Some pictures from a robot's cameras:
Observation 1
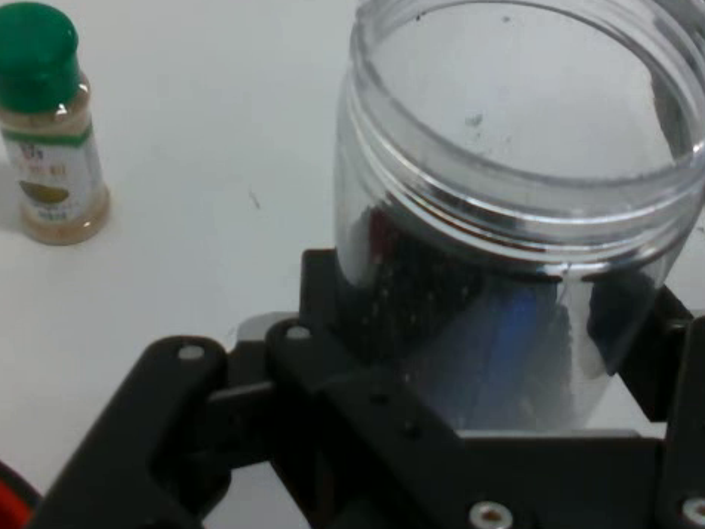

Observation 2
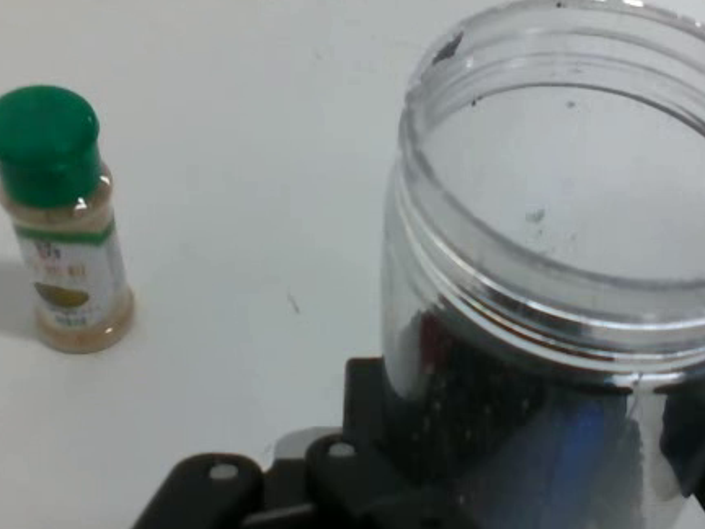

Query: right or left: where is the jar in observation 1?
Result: left
